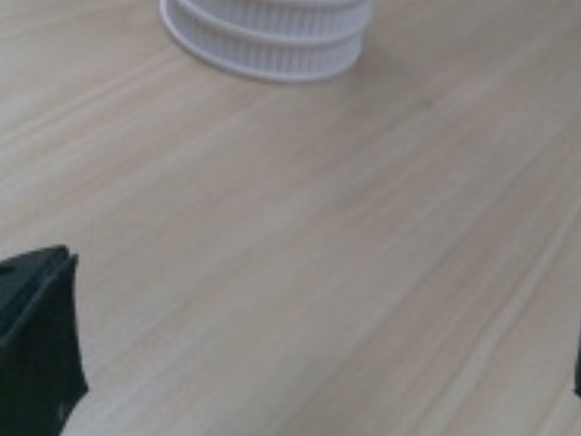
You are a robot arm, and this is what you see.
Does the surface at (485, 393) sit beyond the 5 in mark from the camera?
yes

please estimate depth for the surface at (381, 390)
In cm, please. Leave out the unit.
16.2

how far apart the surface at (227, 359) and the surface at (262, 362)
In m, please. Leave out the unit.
0.008

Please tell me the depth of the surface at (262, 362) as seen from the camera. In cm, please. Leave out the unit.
16.1

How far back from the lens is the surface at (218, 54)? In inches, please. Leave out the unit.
9.4

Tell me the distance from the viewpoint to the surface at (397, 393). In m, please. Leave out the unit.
0.163

